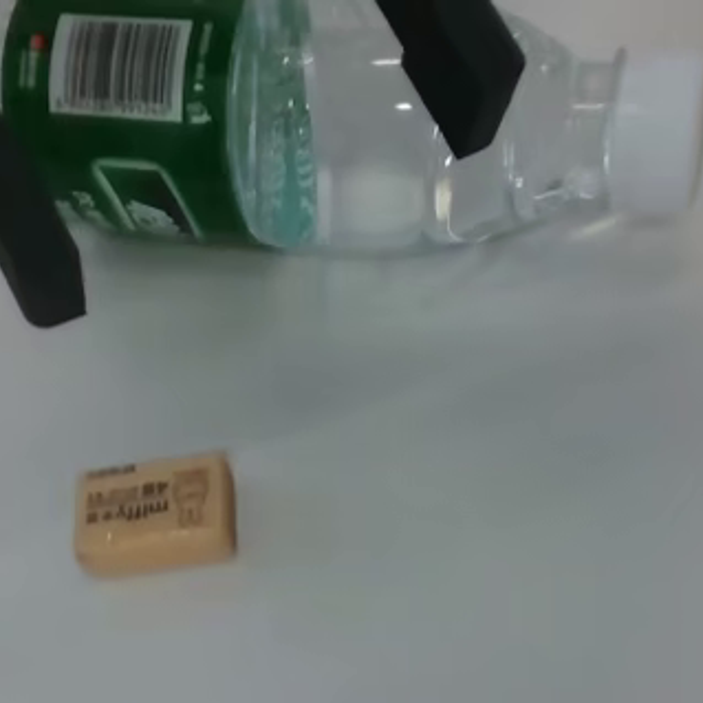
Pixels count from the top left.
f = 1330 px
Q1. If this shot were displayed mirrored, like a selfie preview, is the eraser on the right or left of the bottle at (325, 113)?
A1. right

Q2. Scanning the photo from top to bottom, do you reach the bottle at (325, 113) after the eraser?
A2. no

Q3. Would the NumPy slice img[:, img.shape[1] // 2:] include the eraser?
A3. no

